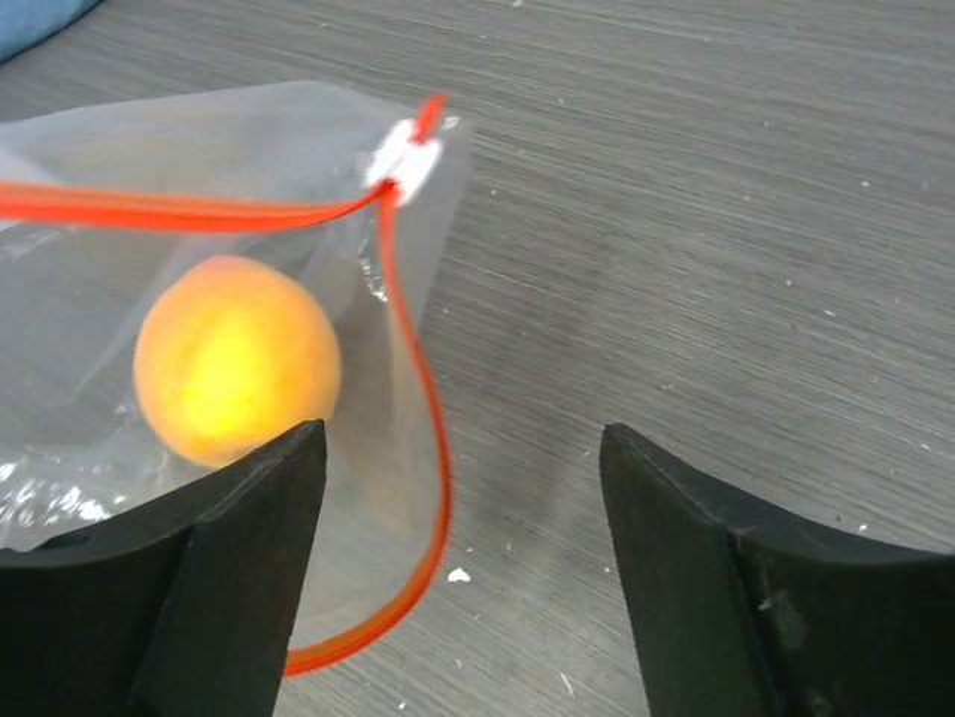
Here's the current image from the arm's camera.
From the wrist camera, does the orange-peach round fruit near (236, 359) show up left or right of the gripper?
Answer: left
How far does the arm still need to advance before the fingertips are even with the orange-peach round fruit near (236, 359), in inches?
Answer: 2.0
